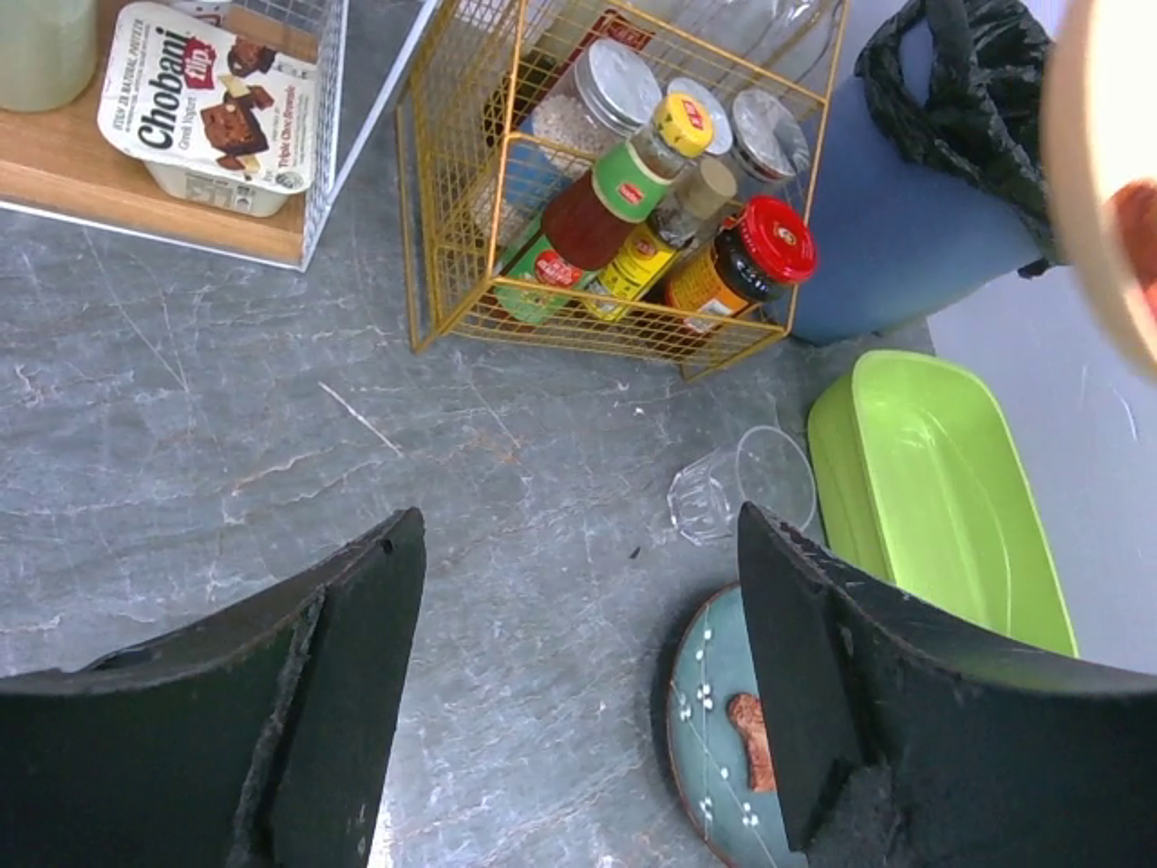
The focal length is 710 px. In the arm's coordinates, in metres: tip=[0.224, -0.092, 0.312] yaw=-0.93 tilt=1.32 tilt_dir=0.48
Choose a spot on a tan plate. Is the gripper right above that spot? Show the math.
Tan plate: pixel (1098, 85)
Going straight down, the gripper lands at: (285, 660)
Error right in the image ≈ 0.150 m
Error up in the image ≈ 0.149 m
Image right, in the arm's axes = (cos(yaw), sin(yaw)) = (cos(-0.93), sin(-0.93)) = (0.598, -0.802)
Image up, in the arm's axes = (-sin(yaw), cos(yaw)) = (0.802, 0.598)
Move = error right × image right + error up × image up = 0.150 × (0.598, -0.802) + 0.149 × (0.802, 0.598) = (0.209, -0.031) m
New position = tip + move = (0.224, -0.092) + (0.209, -0.031) = (0.433, -0.123) m
Distance to move = √(0.209² + (-0.031)²) = 0.211 m
Lined up (within 0.02 m)? 0.211 ≥ 0.02, so no
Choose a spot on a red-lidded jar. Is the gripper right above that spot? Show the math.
Red-lidded jar: pixel (761, 254)
Going straight down, the gripper lands at: (285, 660)
Error right in the image ≈ 0.218 m
Error up in the image ≈ 0.244 m
Image right, in the arm's axes = (cos(yaw), sin(yaw)) = (cos(-0.93), sin(-0.93)) = (0.598, -0.802)
Image up, in the arm's axes = (-sin(yaw), cos(yaw)) = (0.802, 0.598)
Move = error right × image right + error up × image up = 0.218 × (0.598, -0.802) + 0.244 × (0.802, 0.598) = (0.326, -0.029) m
New position = tip + move = (0.224, -0.092) + (0.326, -0.029) = (0.550, -0.121) m
Distance to move = √(0.326² + (-0.029)²) = 0.327 m
Lined up (within 0.02 m)? 0.327 ≥ 0.02, so no
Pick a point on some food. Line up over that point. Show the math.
Food: pixel (745, 713)
Going straight down, the gripper lands at: (285, 660)
Error right in the image ≈ 0.327 m
Error up in the image ≈ -0.025 m
Image right, in the arm's axes = (cos(yaw), sin(yaw)) = (cos(-0.93), sin(-0.93)) = (0.598, -0.802)
Image up, in the arm's axes = (-sin(yaw), cos(yaw)) = (0.802, 0.598)
Move = error right × image right + error up × image up = 0.327 × (0.598, -0.802) + (-0.025) × (0.802, 0.598) = (0.175, -0.277) m
New position = tip + move = (0.224, -0.092) + (0.175, -0.277) = (0.399, -0.369) m
Distance to move = √(0.175² + (-0.277)²) = 0.328 m
Already lined up (within 0.02 m)? 0.328 ≥ 0.02, so no
